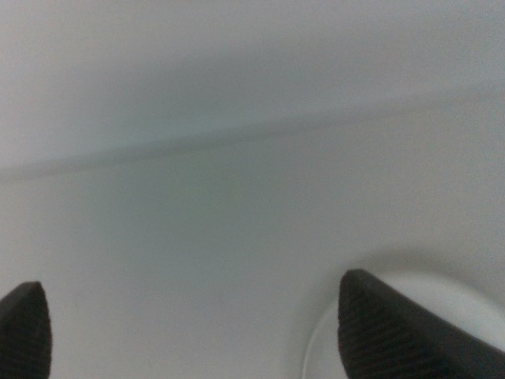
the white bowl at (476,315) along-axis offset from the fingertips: 227 millimetres
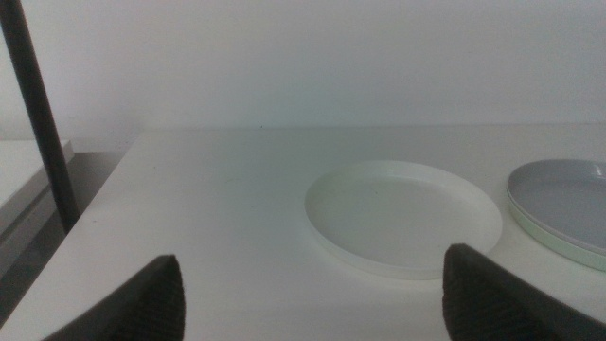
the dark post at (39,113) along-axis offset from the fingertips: 288 millimetres
